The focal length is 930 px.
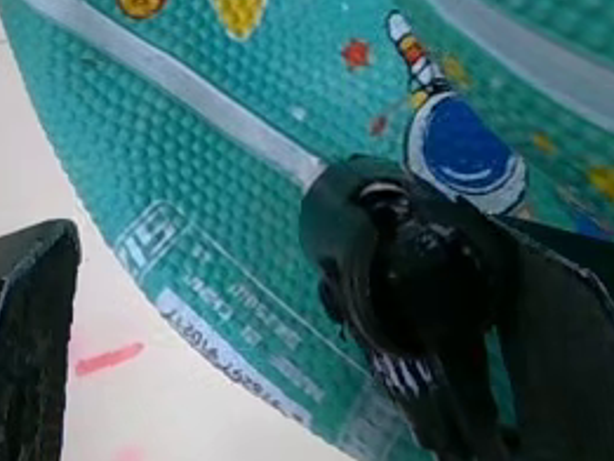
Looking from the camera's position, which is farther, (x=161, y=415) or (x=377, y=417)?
(x=161, y=415)

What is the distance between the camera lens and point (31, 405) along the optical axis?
76 millimetres

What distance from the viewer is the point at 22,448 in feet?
0.24

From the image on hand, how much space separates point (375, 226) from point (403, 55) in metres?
0.04

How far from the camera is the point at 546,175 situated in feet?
0.31

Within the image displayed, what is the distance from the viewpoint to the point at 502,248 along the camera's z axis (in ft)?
0.30

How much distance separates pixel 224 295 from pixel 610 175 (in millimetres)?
69

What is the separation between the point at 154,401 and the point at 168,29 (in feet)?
0.27

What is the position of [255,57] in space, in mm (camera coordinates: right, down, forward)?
(-8, -26, 139)

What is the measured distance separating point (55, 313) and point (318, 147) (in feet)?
0.19

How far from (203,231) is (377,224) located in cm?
4.9

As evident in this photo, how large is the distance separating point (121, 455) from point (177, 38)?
87mm

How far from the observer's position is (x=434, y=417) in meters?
0.09

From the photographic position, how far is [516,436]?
96mm

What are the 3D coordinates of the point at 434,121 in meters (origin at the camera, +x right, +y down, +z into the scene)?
(0.017, -0.015, 0.128)

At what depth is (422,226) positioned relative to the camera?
94mm

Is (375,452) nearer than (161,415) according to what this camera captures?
Yes

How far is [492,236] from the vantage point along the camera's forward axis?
93 mm

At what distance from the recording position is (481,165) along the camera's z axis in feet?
0.41

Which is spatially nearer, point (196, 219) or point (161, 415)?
point (196, 219)

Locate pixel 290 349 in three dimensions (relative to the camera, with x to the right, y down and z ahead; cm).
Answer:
(-0.3, 1.7, 13.6)
